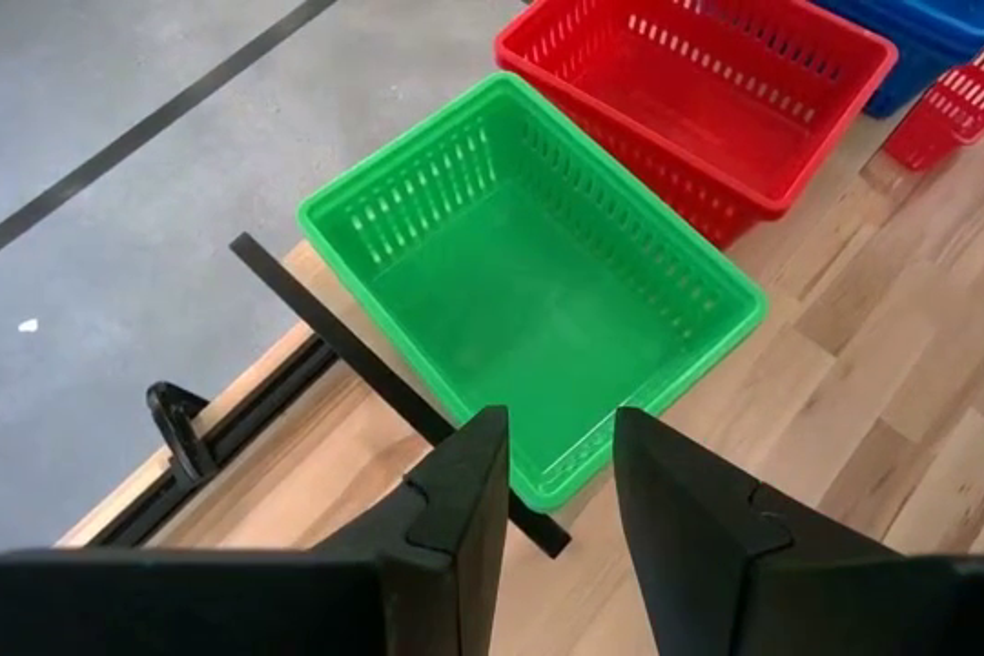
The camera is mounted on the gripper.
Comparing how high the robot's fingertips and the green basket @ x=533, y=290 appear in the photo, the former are lower.
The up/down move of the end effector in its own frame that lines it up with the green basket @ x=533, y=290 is 1 inch down.
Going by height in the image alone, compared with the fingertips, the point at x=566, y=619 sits lower.
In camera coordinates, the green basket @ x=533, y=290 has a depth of 11 inches.
